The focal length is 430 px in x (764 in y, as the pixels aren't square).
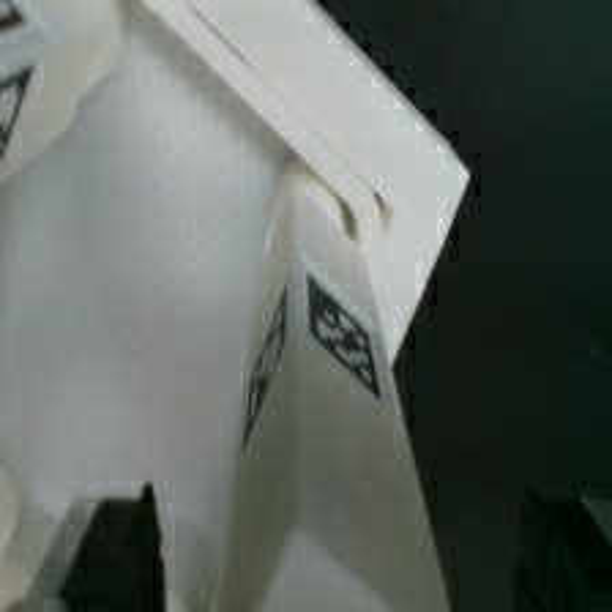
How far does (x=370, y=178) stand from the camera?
0.162 meters

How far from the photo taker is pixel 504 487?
0.232 metres

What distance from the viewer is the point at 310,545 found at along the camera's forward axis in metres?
0.062

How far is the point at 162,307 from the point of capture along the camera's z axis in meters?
0.204

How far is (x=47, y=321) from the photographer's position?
0.206 m

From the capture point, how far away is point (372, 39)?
0.178 meters

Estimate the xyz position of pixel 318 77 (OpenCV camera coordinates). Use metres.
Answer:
(0.003, -0.045, 0.153)

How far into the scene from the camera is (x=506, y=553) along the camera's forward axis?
9.55 inches

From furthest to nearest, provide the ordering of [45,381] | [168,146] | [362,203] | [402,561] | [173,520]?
[173,520] > [45,381] > [168,146] > [362,203] > [402,561]

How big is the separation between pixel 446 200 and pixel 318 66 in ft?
0.184

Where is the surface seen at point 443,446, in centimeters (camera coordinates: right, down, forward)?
(7.0, 4.3, 22.6)

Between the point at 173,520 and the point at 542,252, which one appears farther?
the point at 173,520

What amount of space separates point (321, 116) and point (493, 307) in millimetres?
105

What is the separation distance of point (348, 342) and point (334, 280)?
0.069ft

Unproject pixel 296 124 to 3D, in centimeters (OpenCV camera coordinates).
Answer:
(-0.5, -3.6, 15.7)

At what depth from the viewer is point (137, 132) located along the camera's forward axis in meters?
0.184

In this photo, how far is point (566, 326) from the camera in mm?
209

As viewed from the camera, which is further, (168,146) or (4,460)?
(4,460)

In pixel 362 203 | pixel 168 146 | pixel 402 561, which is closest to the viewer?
pixel 402 561

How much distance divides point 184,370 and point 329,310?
0.396ft

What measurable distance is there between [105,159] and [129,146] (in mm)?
12

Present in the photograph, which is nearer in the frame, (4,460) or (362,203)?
(362,203)

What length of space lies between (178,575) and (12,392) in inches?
3.95
